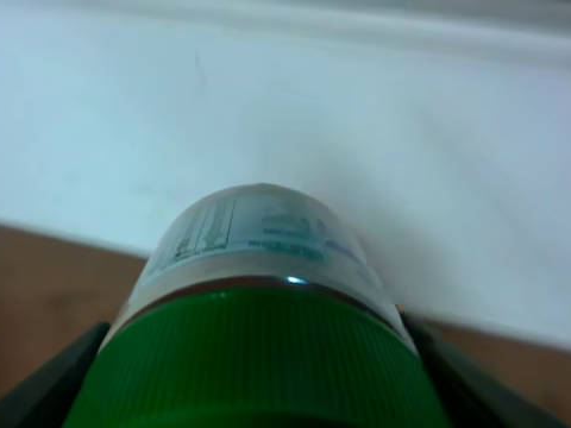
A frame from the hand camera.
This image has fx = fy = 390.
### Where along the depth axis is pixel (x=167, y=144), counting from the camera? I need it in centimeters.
39.1cm

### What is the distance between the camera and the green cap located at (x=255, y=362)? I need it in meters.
0.056m

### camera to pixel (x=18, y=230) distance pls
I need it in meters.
0.563m

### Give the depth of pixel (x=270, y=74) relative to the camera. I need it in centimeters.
31.7cm

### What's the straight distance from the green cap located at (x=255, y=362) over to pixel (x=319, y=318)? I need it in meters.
0.015m

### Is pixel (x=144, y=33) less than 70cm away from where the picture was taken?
Yes

